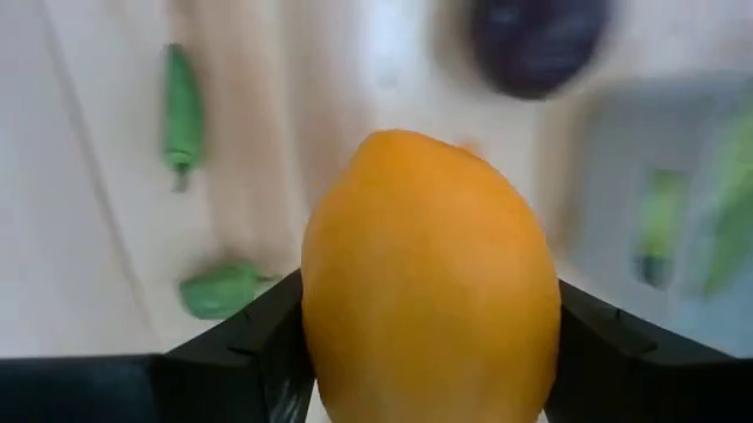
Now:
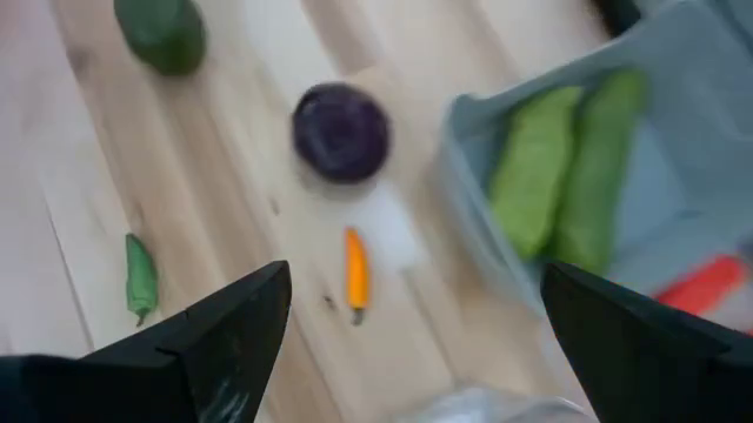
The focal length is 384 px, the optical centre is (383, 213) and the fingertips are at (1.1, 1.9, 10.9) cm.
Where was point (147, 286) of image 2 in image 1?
[190, 139]
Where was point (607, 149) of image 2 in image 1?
out of view
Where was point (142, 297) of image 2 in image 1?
[183, 151]
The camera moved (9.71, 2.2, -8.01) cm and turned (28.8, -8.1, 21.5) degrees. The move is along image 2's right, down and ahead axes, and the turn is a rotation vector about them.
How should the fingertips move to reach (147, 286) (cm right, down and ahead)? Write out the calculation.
In image 1: (190, 139)
Lens distortion: small
Corrected for the turn = (190, 139) rotated by (-28.8, 8.1, -21.5) degrees = (265, 400)
Disparity in x = 265 - 147 = 118 px
Pixels from centre = 265 - 383 = -118 px
Depth = (focal length * move right - pixels from centre * move ahead) / disparity = (384 * 9.71 - (-118) * (-8.01)) / 118 = (3728.64 - 945.18) / 118 = 2783.46 / 118 = 23.6 cm
Right of the camera: about -14.7 cm
Down from the camera: about 4.5 cm
From the fingertips = (right, down, depth) - fingertips = (-14.7, 4.5, 23.6) - (1.1, 1.9, 10.9) = (-15.8, 2.6, 12.7) cm
Would the fingertips close on that exact spot? no
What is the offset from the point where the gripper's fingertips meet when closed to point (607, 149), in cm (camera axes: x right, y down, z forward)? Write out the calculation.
In image 1: out of view, so can't triangulate
Estimated depth: about 25.6 cm
Right of the camera: about 15.1 cm
Down from the camera: about -4.3 cm
From the fingertips = (right, down, depth) - fingertips = (15.1, -4.3, 25.6) - (1.1, 1.9, 10.9) = (14.0, -6.2, 14.7) cm
Would the fingertips close on that exact spot? no
